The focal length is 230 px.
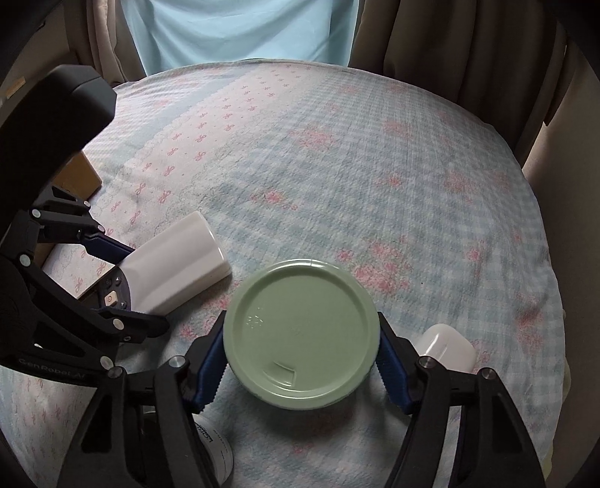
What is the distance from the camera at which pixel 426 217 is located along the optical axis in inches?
6.84

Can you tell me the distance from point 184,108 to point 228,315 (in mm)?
381

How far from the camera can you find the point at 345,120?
0.832 feet

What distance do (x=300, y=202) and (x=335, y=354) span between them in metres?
0.124

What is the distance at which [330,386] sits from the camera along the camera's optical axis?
8.3cm

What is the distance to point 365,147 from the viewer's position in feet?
0.725

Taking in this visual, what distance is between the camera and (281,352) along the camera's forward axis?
9.1 cm

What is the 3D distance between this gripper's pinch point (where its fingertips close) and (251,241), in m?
0.068

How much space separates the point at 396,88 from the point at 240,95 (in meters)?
0.304

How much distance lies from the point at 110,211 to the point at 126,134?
0.203 meters

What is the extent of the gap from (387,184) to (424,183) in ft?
0.148

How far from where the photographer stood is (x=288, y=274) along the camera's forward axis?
10.5 centimetres

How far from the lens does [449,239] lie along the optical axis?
162mm

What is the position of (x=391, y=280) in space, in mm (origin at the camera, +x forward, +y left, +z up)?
(145, -61, -16)

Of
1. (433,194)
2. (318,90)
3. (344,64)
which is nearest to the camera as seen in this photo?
(433,194)

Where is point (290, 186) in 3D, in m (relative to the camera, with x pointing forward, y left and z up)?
(0.189, 0.009, 0.060)

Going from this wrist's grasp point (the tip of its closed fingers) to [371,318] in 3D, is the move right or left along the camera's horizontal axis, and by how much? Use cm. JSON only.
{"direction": "right", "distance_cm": 2.9}

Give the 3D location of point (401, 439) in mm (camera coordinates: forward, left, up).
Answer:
(93, -59, -107)

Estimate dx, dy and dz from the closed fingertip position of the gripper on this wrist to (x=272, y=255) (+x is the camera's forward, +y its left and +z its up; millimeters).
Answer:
(27, 20, 38)

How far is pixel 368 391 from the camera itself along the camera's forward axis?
11.2cm

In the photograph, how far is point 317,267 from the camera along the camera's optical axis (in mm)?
105

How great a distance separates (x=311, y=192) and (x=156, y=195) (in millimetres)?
151

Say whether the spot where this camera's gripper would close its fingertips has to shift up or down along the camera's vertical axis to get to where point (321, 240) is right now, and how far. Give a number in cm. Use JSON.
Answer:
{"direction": "up", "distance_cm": 4.8}

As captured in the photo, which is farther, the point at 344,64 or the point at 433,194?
the point at 344,64

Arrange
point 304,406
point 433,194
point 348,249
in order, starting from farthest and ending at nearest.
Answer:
1. point 433,194
2. point 348,249
3. point 304,406

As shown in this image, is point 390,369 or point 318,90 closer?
point 390,369
